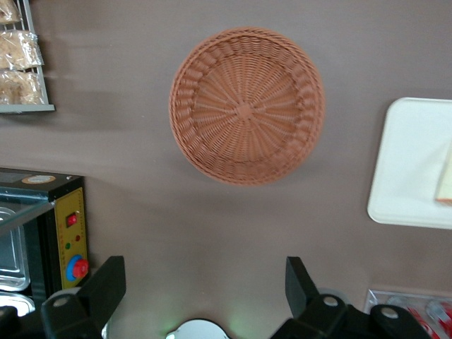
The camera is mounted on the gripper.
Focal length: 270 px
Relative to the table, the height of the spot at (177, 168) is 0 centimetres.
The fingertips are 44 centimetres off the table.
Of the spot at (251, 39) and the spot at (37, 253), the spot at (251, 39) is lower.
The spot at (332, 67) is 0 centimetres above the table.
